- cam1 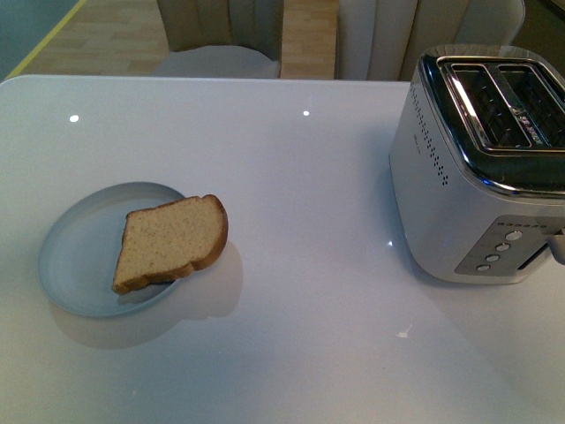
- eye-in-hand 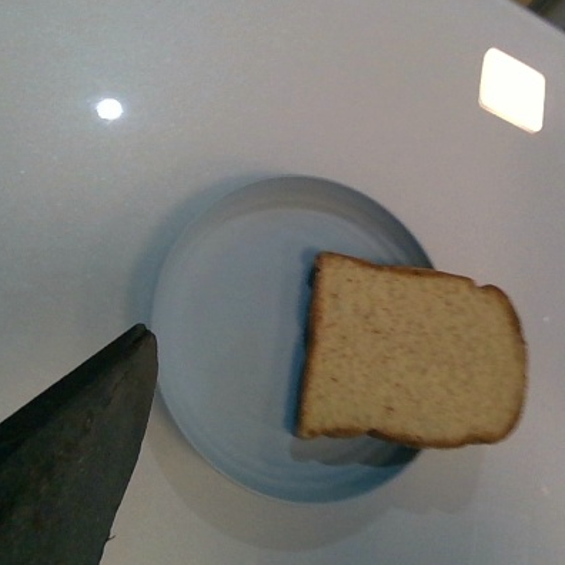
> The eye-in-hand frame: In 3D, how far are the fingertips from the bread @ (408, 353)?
0.259 m
